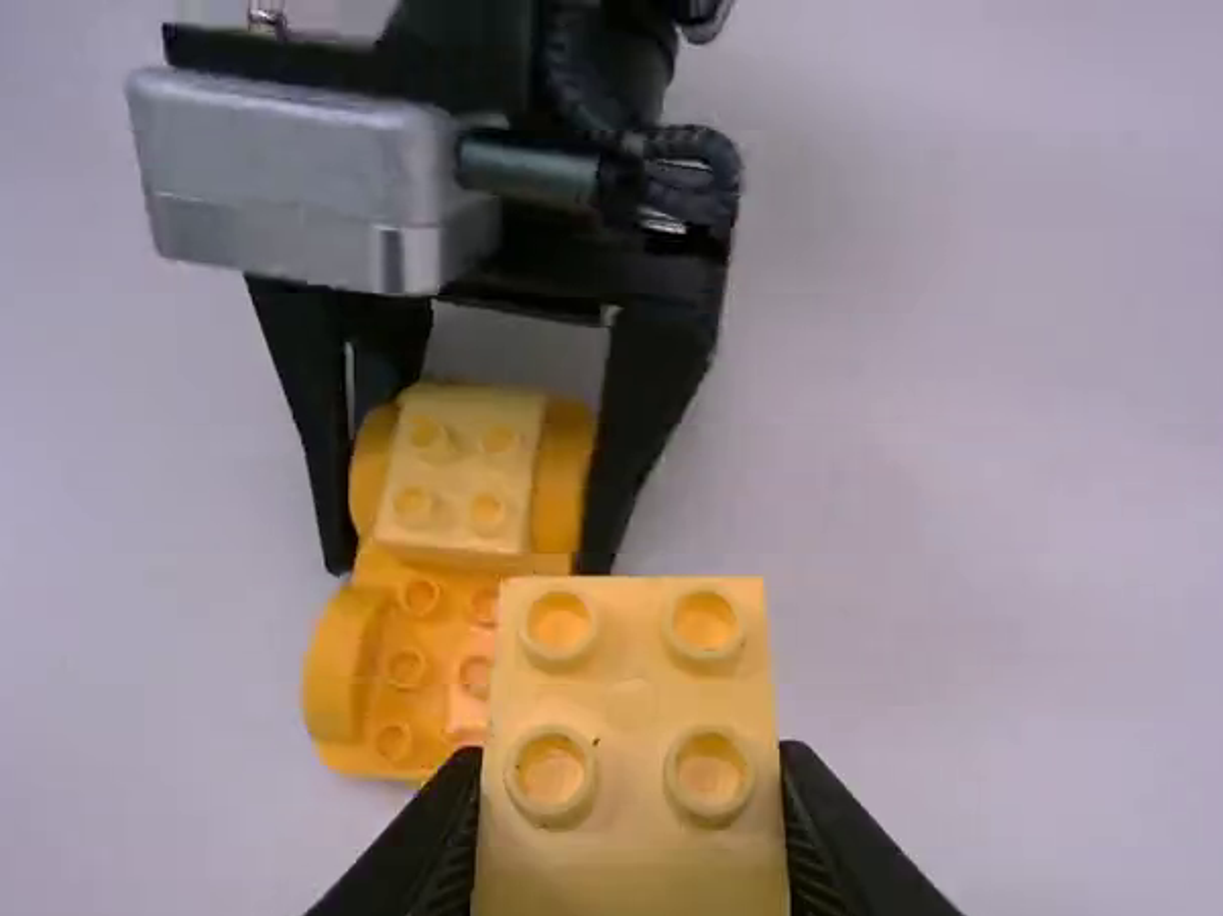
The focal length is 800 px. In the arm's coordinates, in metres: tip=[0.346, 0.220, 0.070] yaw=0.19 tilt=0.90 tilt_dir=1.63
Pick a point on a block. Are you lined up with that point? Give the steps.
Block: at (629, 855)
Going straight down, the gripper lands at: (641, 790)
Offset right in the picture ≈ -0.003 m
Offset up in the picture ≈ -0.007 m
Picture right, in the arm's axes = (cos(yaw), sin(yaw)) = (cos(0.19), sin(0.19)) = (0.982, 0.189)
Picture up, in the arm's axes = (-sin(yaw), cos(yaw)) = (-0.189, 0.982)
Move = offset right × picture right + offset up × picture up = -0.003 × (0.982, 0.189) + (-0.007) × (-0.189, 0.982) = (-0.002, -0.007) m
Goal = tip + move = (0.346, 0.220) + (-0.002, -0.007) = (0.344, 0.213) m
Length of the move = √((-0.002)² + (-0.007)²) = 0.007 m
Lined up (within 0.02 m)? 0.007 < 0.02, so yes
